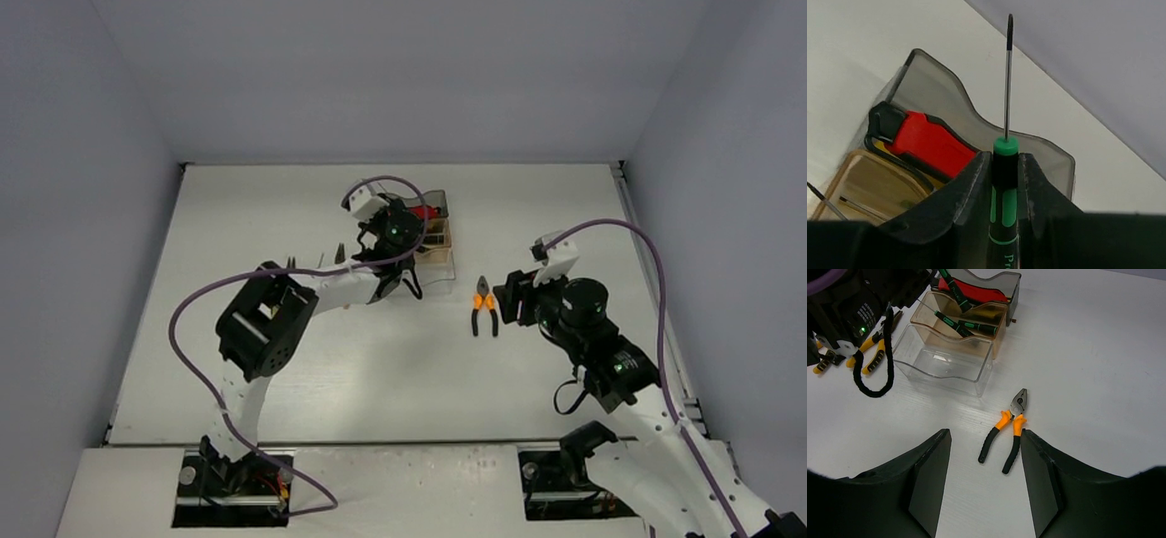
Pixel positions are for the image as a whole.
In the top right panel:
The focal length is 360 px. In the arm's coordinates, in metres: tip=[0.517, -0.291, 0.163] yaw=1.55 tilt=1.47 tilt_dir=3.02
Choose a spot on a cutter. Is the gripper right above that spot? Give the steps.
Cutter: pixel (933, 143)
Where the gripper would land: (865, 221)
Error right in the image ≈ 0.005 m
Error up in the image ≈ 0.035 m
Image right, in the arm's axes = (cos(yaw), sin(yaw)) = (cos(1.55), sin(1.55)) = (0.021, 1.000)
Image up, in the arm's axes = (-sin(yaw), cos(yaw)) = (-1.000, 0.021)
Move = error right * image right + error up * image up = 0.005 * (0.021, 1.000) + 0.035 * (-1.000, 0.021) = (-0.035, 0.006) m
Goal = tip + move = (0.517, -0.291) + (-0.035, 0.006) = (0.482, -0.285) m
Length of the move = sqrt((-0.035)^2 + 0.006^2) = 0.036 m
Lined up (within 0.02 m)? 0.036 >= 0.02, so no
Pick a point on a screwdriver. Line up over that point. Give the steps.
Screwdriver: pixel (1003, 215)
Where the gripper would land: (865, 221)
Error right in the image ≈ 0.002 m
Error up in the image ≈ -0.023 m
Image right, in the arm's axes = (cos(yaw), sin(yaw)) = (cos(1.55), sin(1.55)) = (0.021, 1.000)
Image up, in the arm's axes = (-sin(yaw), cos(yaw)) = (-1.000, 0.021)
Move = error right * image right + error up * image up = 0.002 * (0.021, 1.000) + (-0.023) * (-1.000, 0.021) = (0.023, 0.002) m
Goal = tip + move = (0.517, -0.291) + (0.023, 0.002) = (0.540, -0.289) m
Length of the move = sqrt(0.023^2 + 0.002^2) = 0.023 m
Lined up before moving (within 0.02 m)? 0.023 >= 0.02, so no
